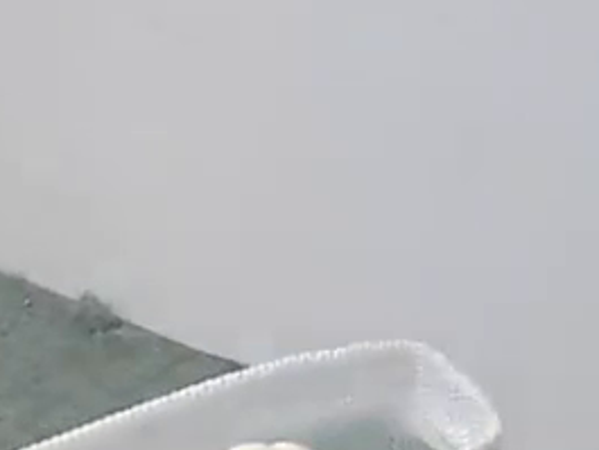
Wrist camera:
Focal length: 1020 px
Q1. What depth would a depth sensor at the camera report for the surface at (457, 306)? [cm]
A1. 51.9

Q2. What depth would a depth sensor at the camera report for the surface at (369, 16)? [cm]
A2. 50.4

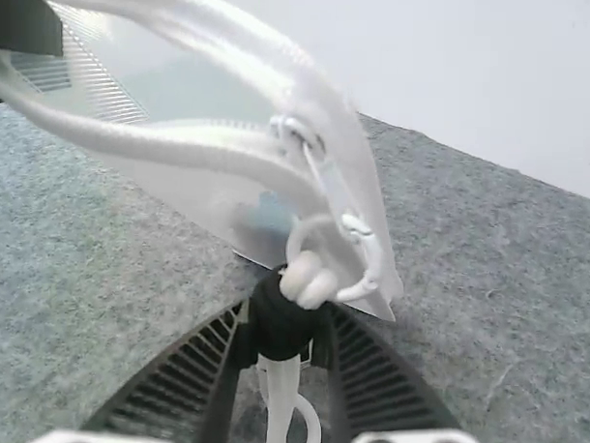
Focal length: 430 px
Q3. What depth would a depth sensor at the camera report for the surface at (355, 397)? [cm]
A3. 8.9

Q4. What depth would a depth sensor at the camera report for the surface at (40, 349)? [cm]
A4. 23.3

